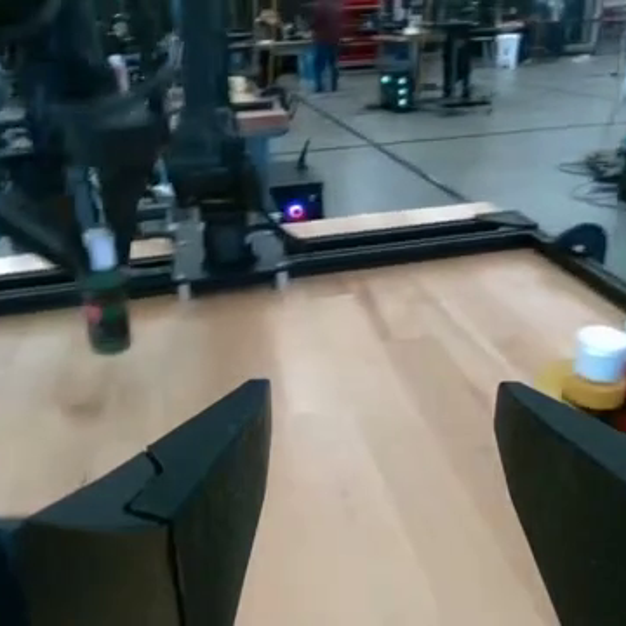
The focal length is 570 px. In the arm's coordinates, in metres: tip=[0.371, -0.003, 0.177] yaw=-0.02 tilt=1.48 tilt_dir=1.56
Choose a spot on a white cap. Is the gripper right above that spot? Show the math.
White cap: pixel (604, 345)
Where the gripper would land: below the picture
Error right in the picture ~ 0.128 m
Error up in the picture ~ 0.177 m
Picture right, in the arm's axes = (cos(yaw), sin(yaw)) = (cos(-0.02), sin(-0.02)) = (1.000, -0.020)
Picture up, in the arm's axes = (-sin(yaw), cos(yaw)) = (0.020, 1.000)
Move = error right * picture right + error up * picture up = 0.128 * (1.000, -0.020) + 0.177 * (0.020, 1.000) = (0.132, 0.174) m
New position = tip + move = (0.371, -0.003) + (0.132, 0.174) = (0.503, 0.171) m
Length of the move = sqrt(0.132**2 + 0.174**2) = 0.218 m
Lined up (within 0.02 m)? 0.218 >= 0.02, so no
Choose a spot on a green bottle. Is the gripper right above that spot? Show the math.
Green bottle: pixel (105, 280)
Where the gripper would land: below the picture
Error right in the picture ~ -0.192 m
Error up in the picture ~ 0.303 m
Picture right, in the arm's axes = (cos(yaw), sin(yaw)) = (cos(-0.02), sin(-0.02)) = (1.000, -0.020)
Picture up, in the arm's axes = (-sin(yaw), cos(yaw)) = (0.020, 1.000)
Move = error right * picture right + error up * picture up = -0.192 * (1.000, -0.020) + 0.303 * (0.020, 1.000) = (-0.186, 0.307) m
New position = tip + move = (0.371, -0.003) + (-0.186, 0.307) = (0.185, 0.304) m
Length of the move = sqrt((-0.186)**2 + 0.307**2) = 0.359 m
Lined up (within 0.02 m)? 0.359 >= 0.02, so no
